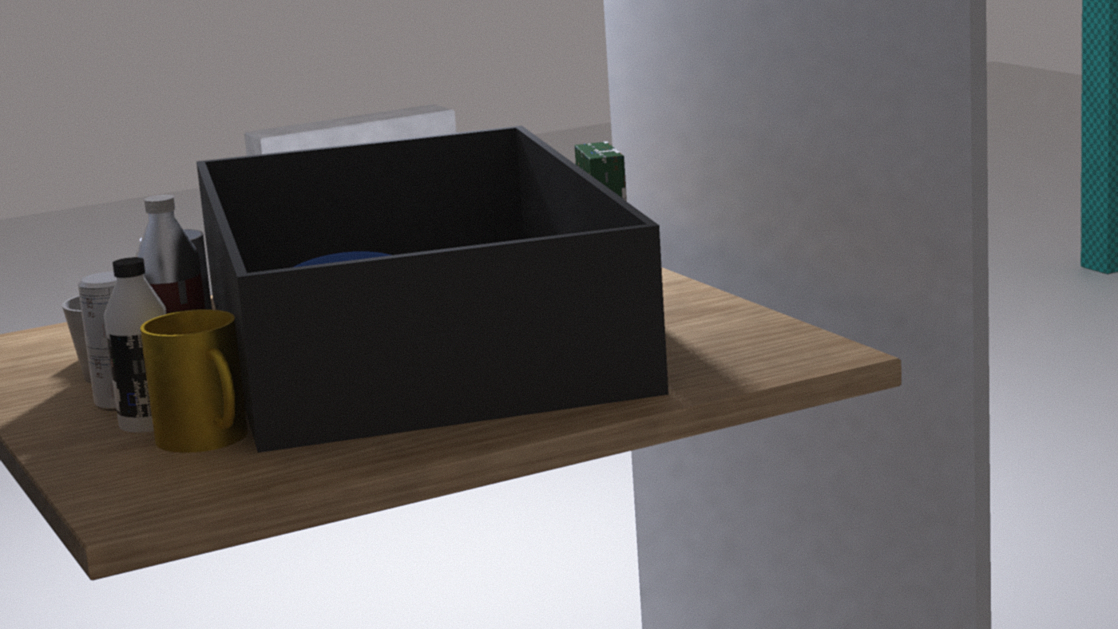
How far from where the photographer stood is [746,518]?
8.163 feet

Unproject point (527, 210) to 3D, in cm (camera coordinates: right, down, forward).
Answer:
(-3.9, -12.8, 241.4)

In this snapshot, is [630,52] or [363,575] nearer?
[630,52]

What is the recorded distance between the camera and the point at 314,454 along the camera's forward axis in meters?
1.812

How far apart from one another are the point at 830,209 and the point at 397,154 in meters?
0.545

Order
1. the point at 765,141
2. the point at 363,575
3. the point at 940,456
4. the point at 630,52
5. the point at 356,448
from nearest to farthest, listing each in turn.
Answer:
the point at 356,448 → the point at 940,456 → the point at 765,141 → the point at 630,52 → the point at 363,575

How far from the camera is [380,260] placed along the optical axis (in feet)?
5.936

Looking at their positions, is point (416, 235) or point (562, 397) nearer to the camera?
point (562, 397)

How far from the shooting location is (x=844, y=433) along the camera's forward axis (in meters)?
2.247

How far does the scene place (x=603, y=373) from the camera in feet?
6.199

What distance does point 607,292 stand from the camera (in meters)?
1.870

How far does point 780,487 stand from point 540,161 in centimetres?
49.7

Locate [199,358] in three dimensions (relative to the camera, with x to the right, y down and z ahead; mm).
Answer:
(-334, 40, 1818)

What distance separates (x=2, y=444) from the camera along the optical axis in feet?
6.271

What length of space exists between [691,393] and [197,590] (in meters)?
1.650

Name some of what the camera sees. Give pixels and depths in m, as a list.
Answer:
- bottle (127,342): 1.885 m

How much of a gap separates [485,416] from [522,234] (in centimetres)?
61.6

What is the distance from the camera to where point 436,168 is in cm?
240.7
